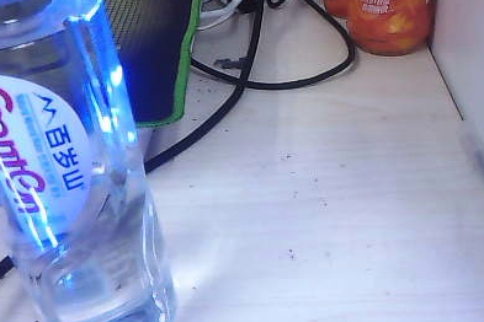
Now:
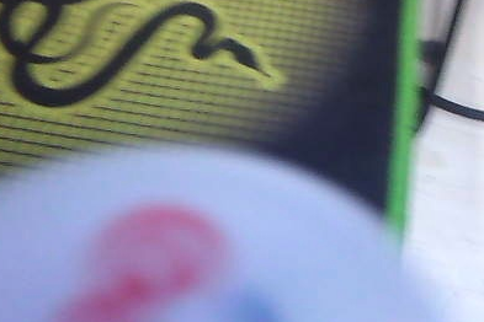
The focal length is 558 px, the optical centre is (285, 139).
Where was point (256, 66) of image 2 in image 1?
hidden
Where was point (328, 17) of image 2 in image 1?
[148, 23]
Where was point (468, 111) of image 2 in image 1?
[268, 85]
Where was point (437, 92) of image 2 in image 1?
[249, 80]
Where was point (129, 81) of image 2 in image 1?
hidden
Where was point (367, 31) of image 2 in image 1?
[170, 24]
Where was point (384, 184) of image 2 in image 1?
[175, 75]
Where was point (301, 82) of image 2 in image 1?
[131, 48]
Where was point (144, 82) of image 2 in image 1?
hidden
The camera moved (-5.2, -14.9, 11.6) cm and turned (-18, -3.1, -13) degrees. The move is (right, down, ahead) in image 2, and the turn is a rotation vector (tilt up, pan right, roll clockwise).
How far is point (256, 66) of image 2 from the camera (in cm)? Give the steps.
Match in image 1: hidden, so can't triangulate
Depth by eye ≈ 18.1 cm
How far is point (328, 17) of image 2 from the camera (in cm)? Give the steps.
Match in image 1: (148, 23)
Lens distortion: small
Without the rotation = (148, 23) rotated by (18, 3.1, 13) degrees = (218, -205)
Shift in y = -205 − 17 = -222 px
Pixels from centre = -205 − 139 = -344 px
Depth = (focal length × move down − pixels from centre × move ahead) ÷ shift = (558 × (-14.9) − (-344) × 11.6) ÷ (-222) = (-8314.2 − (-3990.4)) ÷ (-222) = -4323.8 ÷ (-222) = 19.5 cm
